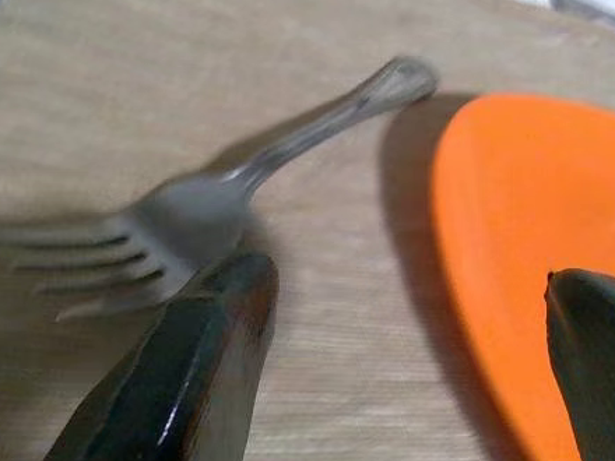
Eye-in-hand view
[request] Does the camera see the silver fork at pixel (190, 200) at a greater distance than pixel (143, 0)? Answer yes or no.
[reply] no
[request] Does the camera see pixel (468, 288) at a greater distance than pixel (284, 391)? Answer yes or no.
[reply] yes
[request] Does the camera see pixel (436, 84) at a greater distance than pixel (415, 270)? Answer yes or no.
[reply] yes
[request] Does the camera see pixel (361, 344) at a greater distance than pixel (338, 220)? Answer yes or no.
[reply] no
